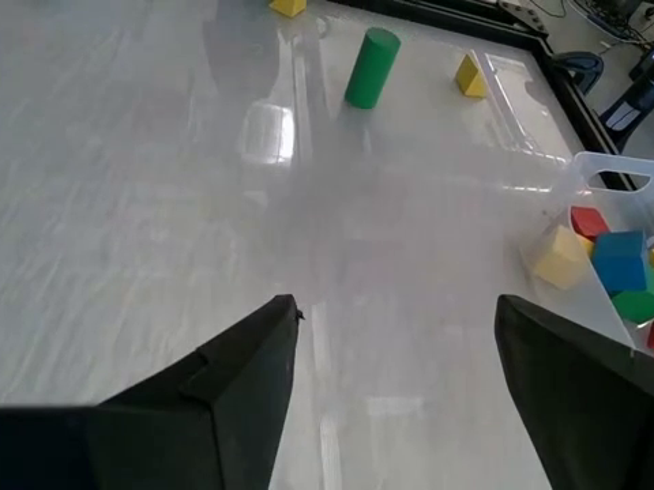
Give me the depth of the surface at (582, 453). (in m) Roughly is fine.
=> The depth is 0.07 m.
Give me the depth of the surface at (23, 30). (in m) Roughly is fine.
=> The depth is 0.35 m.
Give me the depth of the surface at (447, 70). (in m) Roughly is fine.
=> The depth is 0.49 m.
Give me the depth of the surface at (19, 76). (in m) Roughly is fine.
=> The depth is 0.32 m.
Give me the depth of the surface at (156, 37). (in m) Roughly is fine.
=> The depth is 0.39 m.
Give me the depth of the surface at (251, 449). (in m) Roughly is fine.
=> The depth is 0.07 m.
